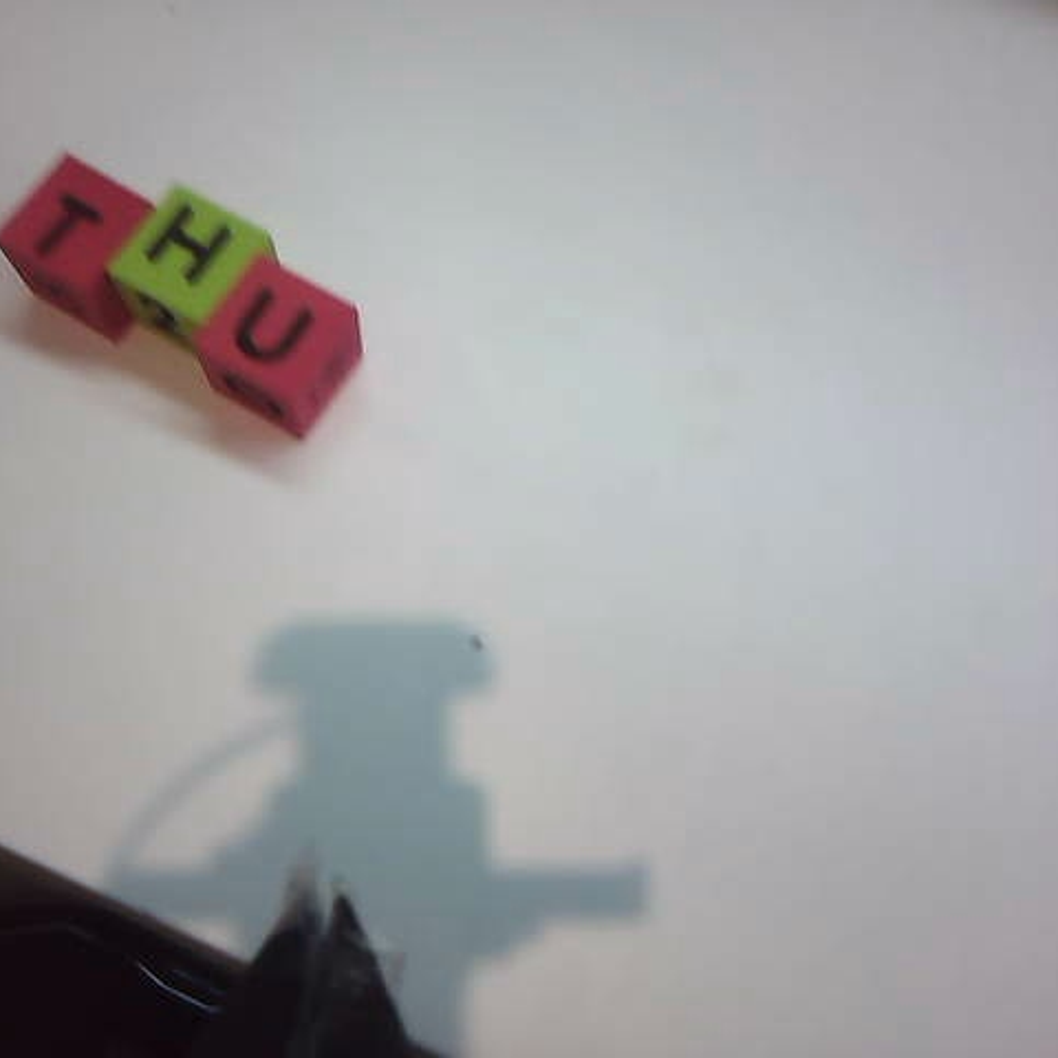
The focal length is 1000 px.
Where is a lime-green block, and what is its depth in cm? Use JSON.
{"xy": [186, 258], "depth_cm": 42.4}
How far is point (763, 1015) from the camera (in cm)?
38.9
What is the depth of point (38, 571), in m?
0.43
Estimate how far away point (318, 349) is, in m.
0.41
